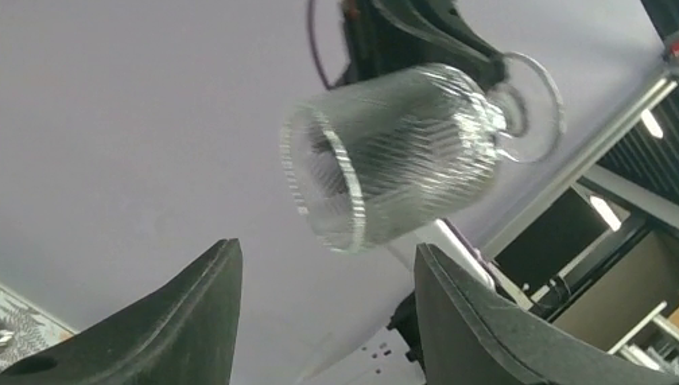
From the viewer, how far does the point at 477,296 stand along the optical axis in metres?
0.104

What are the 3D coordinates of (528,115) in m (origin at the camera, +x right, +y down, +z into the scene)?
(0.095, -0.039, 0.290)

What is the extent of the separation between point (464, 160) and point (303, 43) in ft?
2.057

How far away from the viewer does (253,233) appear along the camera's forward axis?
90.2 cm

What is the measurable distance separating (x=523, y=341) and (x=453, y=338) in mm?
16

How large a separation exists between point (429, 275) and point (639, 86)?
0.986 m

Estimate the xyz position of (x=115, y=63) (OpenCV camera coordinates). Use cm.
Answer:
(-29.7, -17.1, 76.2)

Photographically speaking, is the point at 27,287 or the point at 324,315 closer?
the point at 27,287

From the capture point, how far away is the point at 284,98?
83.6cm

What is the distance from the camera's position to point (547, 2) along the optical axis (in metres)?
0.858

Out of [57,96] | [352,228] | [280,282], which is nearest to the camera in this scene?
[352,228]

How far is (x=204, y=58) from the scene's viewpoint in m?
0.787

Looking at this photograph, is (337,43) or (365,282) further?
(365,282)

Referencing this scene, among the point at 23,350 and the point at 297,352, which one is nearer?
the point at 23,350

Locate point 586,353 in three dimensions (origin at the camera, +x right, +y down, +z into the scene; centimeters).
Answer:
(3.4, 2.2, 7.9)

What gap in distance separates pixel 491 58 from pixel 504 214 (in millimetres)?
737

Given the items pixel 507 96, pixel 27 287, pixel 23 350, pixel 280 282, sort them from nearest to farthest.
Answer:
1. pixel 507 96
2. pixel 23 350
3. pixel 27 287
4. pixel 280 282

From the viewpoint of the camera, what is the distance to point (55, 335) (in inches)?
29.84

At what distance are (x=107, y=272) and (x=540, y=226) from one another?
30.99 inches

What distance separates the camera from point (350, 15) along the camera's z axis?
35.9 centimetres

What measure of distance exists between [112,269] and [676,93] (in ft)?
12.695

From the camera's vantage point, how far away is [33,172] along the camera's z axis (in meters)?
0.783

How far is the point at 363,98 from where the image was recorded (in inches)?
9.00
